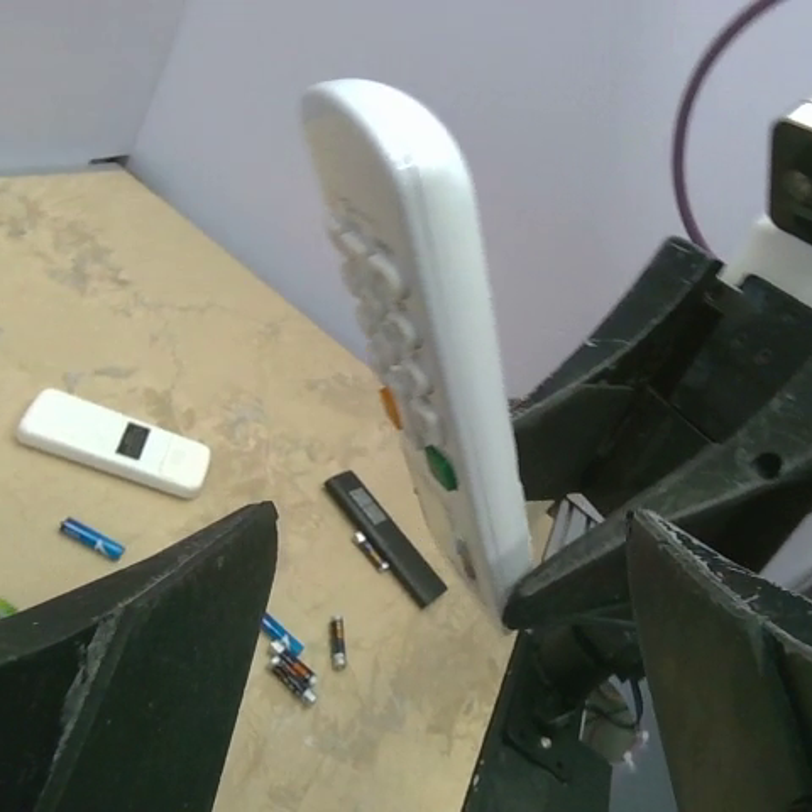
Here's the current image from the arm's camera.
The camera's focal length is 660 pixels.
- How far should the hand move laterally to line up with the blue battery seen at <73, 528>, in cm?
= 27.1 to the left
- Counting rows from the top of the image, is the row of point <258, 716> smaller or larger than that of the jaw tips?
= larger
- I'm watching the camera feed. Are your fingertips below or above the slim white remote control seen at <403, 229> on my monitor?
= below
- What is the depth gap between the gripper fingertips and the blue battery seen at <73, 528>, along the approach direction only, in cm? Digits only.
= 15.8
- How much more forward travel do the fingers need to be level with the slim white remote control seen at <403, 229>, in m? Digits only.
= 0.013
